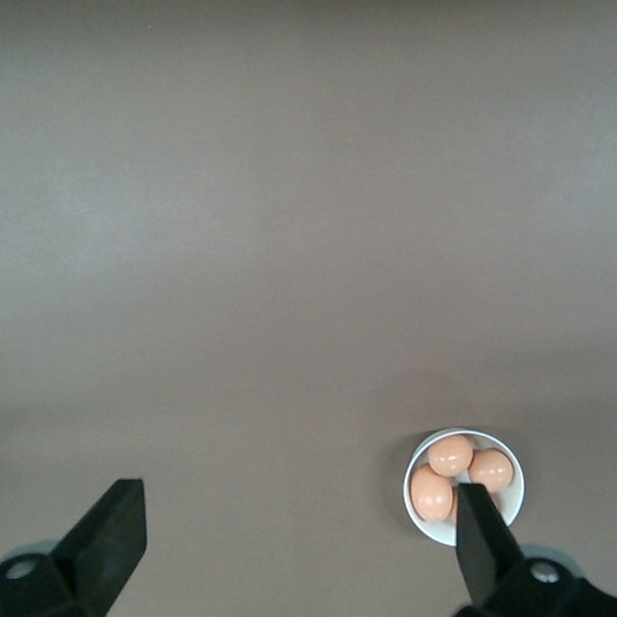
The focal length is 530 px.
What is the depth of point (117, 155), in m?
0.54
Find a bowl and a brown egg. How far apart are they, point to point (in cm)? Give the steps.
Bowl: at (509, 498), depth ≈ 52.8 cm
Brown egg: at (429, 490), depth ≈ 52.2 cm
Offset in the image plane ≈ 8.2 cm
Depth offset = 52.8 - 52.2 = 0.6 cm
Straight-line distance = √(offset in the image plane² + depth offset²) = √(8.2² + 0.6²) = 8.2 cm
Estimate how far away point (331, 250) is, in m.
0.54
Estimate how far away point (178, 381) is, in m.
0.56
